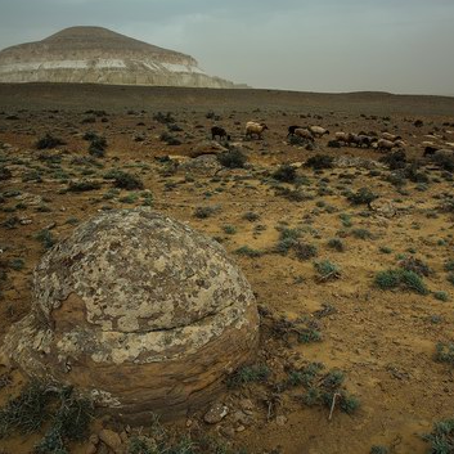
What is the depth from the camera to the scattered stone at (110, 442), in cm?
372.4
